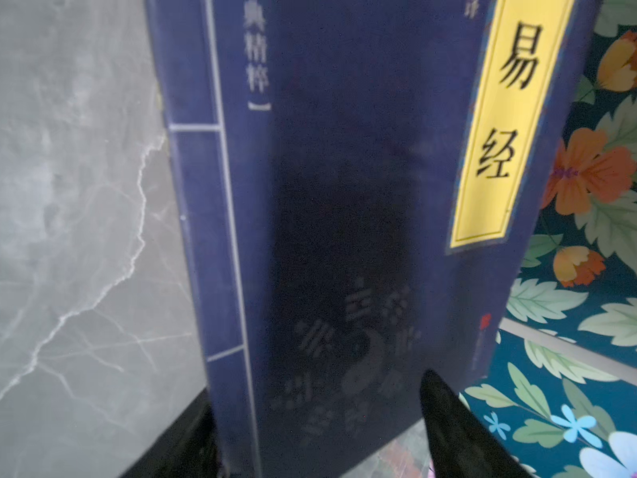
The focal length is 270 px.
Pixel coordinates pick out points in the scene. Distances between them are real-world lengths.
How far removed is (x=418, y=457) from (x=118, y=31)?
15.3 cm

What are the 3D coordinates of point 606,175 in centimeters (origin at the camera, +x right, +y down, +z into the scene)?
(24.4, -5.1, 22.0)

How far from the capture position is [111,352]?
11.7cm

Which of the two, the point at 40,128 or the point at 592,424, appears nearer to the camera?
the point at 40,128

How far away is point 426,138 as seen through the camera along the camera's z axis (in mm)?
78

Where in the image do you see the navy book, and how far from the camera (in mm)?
[337,186], 69 mm

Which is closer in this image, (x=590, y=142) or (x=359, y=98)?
(x=359, y=98)

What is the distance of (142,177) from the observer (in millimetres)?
109

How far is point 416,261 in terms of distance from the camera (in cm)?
9.3

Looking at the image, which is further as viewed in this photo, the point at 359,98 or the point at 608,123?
the point at 608,123

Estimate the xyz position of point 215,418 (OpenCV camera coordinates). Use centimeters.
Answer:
(-2.6, 4.3, 7.2)

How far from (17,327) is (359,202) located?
0.412ft

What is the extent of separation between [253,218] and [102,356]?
10.6cm

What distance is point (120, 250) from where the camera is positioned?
110 millimetres

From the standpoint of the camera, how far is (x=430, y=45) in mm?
69

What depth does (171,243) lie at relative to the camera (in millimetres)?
121

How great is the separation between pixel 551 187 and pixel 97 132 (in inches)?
13.29

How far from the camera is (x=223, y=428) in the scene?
7.4 centimetres
